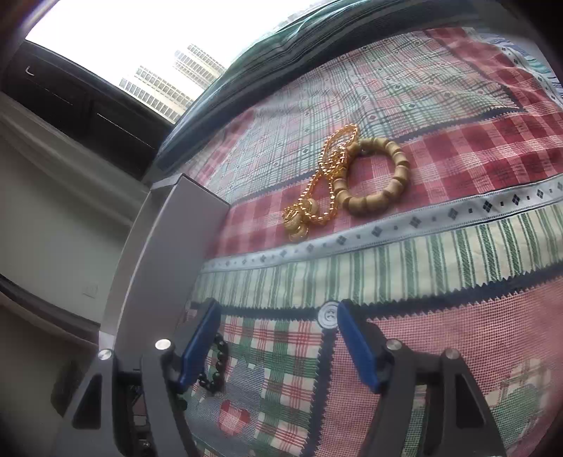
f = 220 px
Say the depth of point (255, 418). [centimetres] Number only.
16.0
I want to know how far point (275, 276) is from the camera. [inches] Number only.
8.8
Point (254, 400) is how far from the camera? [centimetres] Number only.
17.2
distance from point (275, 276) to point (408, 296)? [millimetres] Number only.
133
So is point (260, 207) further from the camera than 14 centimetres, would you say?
Yes
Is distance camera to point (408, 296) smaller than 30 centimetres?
Yes
